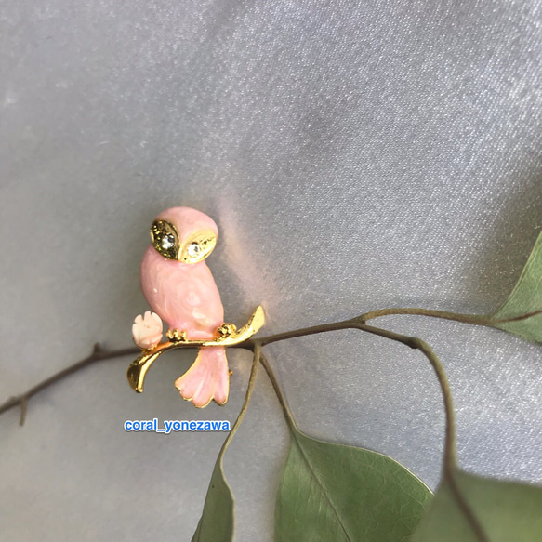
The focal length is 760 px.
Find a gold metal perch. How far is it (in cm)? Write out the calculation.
Location: (184, 342)
Edges: (127, 373), (264, 317)
Apparent span = sqrt((264 - 127)^2 + (373 - 317)^2) = 148 px
True span ≈ 2.9 cm
Depth = focal length * true span / apparent span = 760 * 2.9 / 148 = 14.9 cm
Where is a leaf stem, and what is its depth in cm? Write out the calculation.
Location: (245, 399)
Edges: (220, 463), (260, 346)
Apparent span = sqrt((260 - 220)^2 + (463 - 346)^2) = 124 px
True span ≈ 2.4 cm
Depth = focal length * true span / apparent span = 760 * 2.4 / 124 = 14.7 cm
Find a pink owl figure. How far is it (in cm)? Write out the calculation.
Location: (184, 298)
Edges: (171, 209), (203, 406)
Apparent span = sqrt((203 - 171)^2 + (406 - 209)^2) = 200 px
True span ≈ 3.9 cm
Depth = focal length * true span / apparent span = 760 * 3.9 / 200 = 14.8 cm
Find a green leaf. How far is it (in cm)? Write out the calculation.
Location: (217, 509)
Edges: (213, 540), (222, 455)
Apparent span = sqrt((222 - 213)^2 + (540 - 455)^2) = 85 px
True span ≈ 1.6 cm
Depth = focal length * true span / apparent span = 760 * 1.6 / 85 = 14.3 cm
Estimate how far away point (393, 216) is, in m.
0.154
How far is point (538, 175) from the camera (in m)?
0.144
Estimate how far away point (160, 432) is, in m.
0.171
